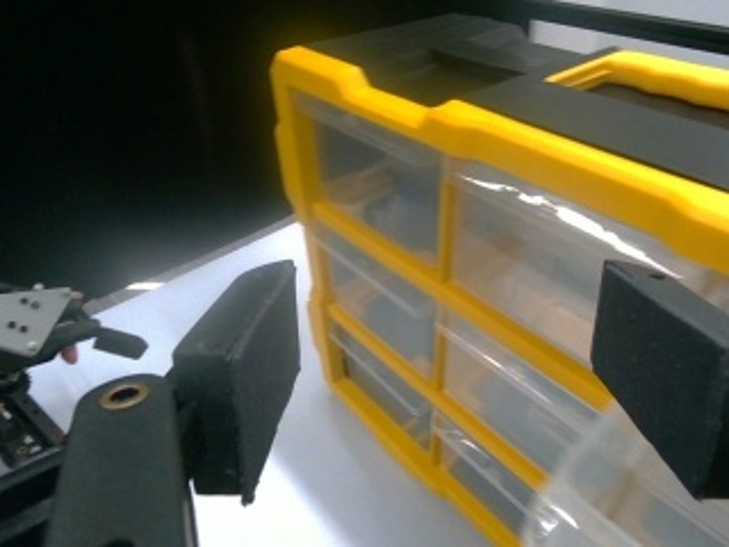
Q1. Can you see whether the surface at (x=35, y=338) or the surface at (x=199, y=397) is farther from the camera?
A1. the surface at (x=35, y=338)

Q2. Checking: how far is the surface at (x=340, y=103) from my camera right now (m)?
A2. about 0.259m

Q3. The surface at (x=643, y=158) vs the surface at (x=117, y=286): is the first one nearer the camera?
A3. yes

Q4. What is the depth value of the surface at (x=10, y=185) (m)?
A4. about 0.516m

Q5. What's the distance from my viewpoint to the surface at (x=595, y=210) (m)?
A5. about 0.168m

